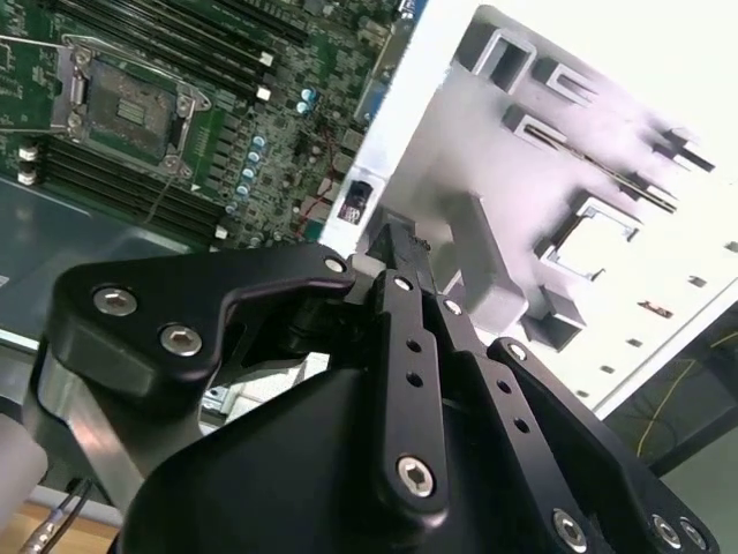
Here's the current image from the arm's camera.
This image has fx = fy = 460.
Does point (646, 51) sit beyond the 40 cm mark from the camera? (yes/no)
No
What's the distance from my viewpoint to point (160, 416)? I need it in centimetres.
7.1
What's the camera's distance to point (732, 84)? I need it in centimetres.
31.9
I want to know how far point (616, 215) is from the camera. I need it in centimetres.
35.7
